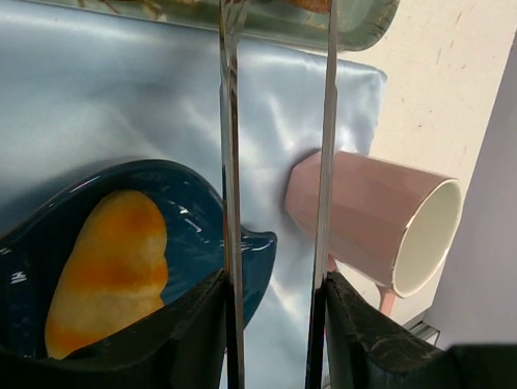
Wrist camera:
Should the gripper translate right or left in the image frame to increase separation from the pink mug?
Answer: Left
Which lateral side of the golden bread roll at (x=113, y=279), as seen in the photo, are the fingertips on?
Answer: Right
From the gripper, is the shell-shaped blue plate at (x=14, y=274) toward the left or right edge of the image?
Answer: Left
Compared to the pink mug, is the golden bread roll down or up on screen?
Answer: Down
